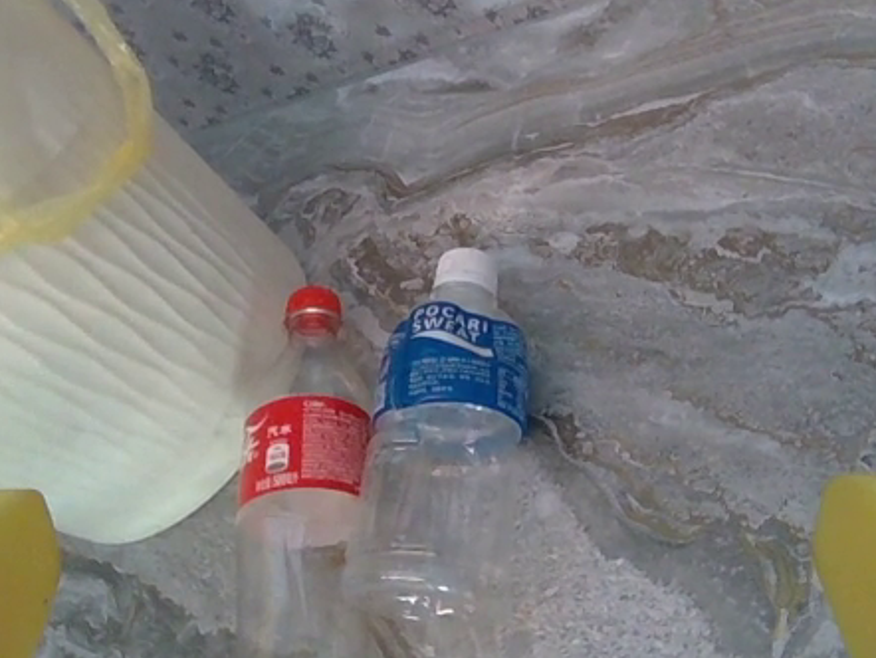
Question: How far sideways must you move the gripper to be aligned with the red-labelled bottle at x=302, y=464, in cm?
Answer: 5.4 cm to the left

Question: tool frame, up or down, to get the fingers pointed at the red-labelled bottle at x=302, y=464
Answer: down

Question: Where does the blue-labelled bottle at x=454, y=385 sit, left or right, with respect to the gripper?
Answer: right

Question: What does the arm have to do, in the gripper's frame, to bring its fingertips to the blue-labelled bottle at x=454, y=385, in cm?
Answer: 1.1 cm to the right, 11.9 cm down, 18.6 cm forward

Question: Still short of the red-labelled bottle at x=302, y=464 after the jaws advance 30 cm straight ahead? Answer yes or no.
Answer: no

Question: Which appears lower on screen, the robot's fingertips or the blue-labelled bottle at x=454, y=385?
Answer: the robot's fingertips

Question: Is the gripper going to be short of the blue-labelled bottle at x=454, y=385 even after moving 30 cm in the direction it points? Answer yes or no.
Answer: no

